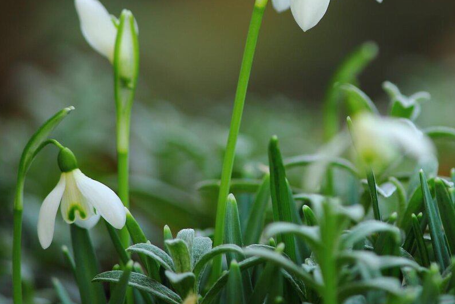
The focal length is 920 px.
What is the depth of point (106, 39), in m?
0.256
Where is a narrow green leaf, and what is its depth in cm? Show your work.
Position in the image: (282, 200)
Edges: (271, 138), (296, 263)
Apparent size = √((296 - 271)² + (263 - 138)²) = 127 px
Real size ≈ 3.3 cm
Distance from the camera = focal length · real size / apparent size = 920 · 3.3 / 127 = 23.9 cm
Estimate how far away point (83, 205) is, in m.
0.228
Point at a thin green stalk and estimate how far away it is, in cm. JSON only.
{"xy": [250, 50], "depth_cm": 22.7}
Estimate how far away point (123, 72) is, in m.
0.248
